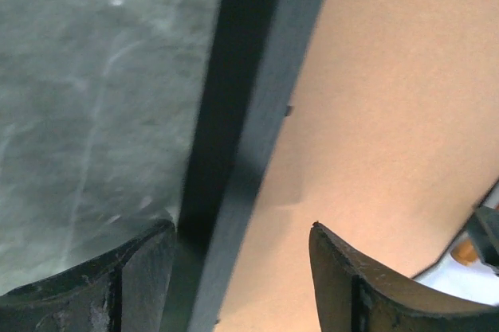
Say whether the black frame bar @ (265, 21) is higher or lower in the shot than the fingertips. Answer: Higher.
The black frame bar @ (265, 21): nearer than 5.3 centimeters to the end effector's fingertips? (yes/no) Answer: No.
